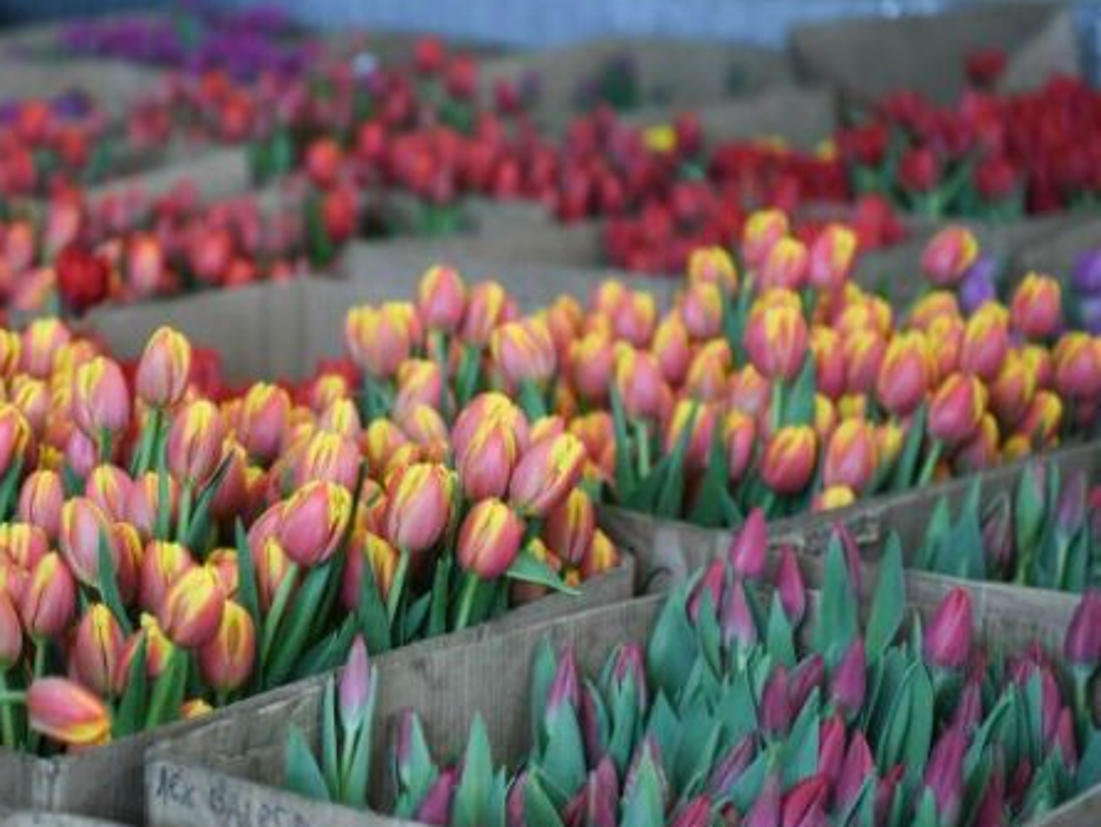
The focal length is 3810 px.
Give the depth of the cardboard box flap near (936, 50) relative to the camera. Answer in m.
4.92 meters

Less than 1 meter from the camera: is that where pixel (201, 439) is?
No

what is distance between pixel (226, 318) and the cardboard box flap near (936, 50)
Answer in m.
1.97 meters

